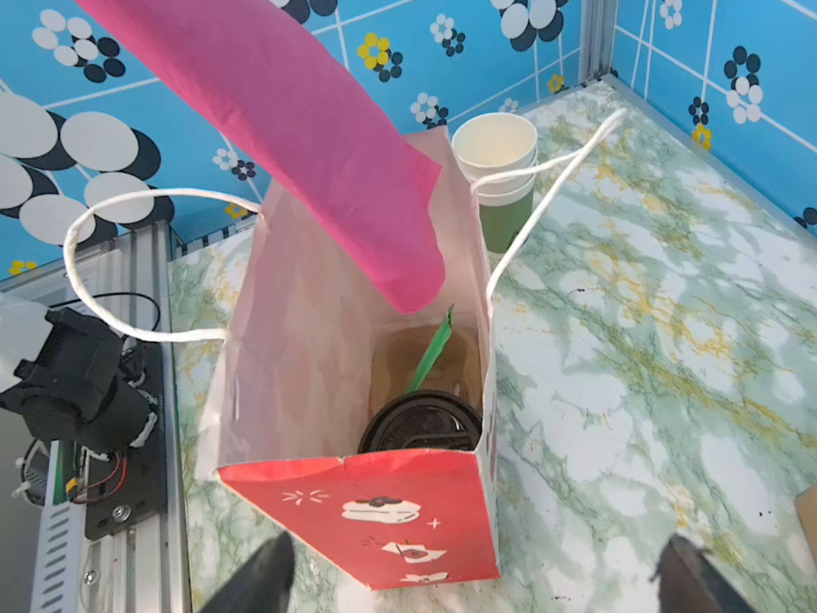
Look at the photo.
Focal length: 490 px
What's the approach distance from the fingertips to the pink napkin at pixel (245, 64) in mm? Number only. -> 124
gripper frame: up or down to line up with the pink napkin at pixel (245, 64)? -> up
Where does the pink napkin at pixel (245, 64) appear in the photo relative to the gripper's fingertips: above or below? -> above
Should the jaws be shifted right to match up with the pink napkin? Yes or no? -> no
